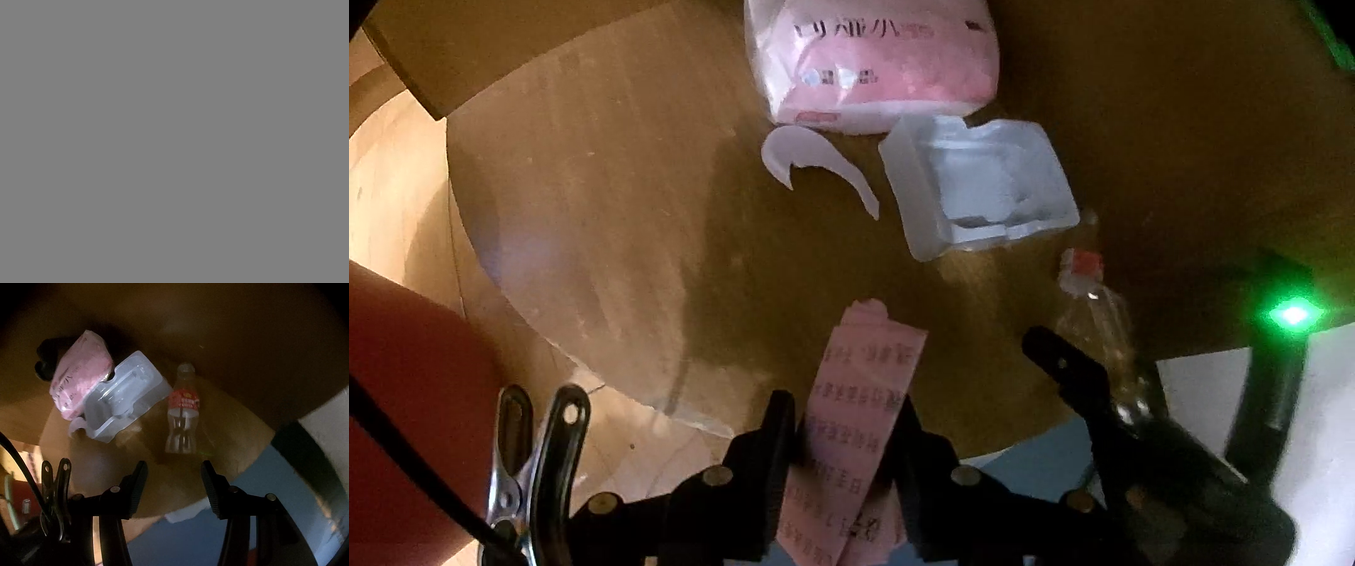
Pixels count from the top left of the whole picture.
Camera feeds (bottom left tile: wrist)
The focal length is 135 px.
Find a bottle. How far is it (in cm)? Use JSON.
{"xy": [183, 409], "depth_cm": 12.1}
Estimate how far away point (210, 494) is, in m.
0.086
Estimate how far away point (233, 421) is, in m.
0.129
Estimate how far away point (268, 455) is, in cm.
19.9
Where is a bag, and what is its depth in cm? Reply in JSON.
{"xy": [81, 374], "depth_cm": 14.4}
